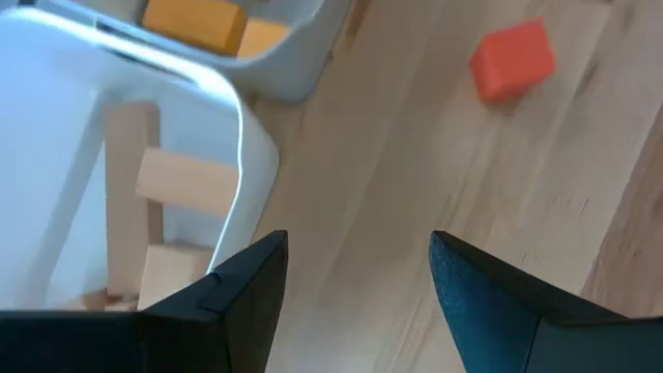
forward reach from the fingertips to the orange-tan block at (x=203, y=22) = 14 cm
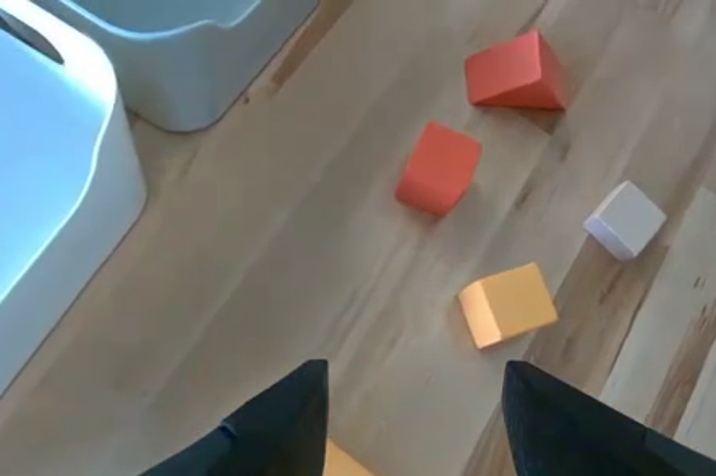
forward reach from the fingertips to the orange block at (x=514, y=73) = 20 cm
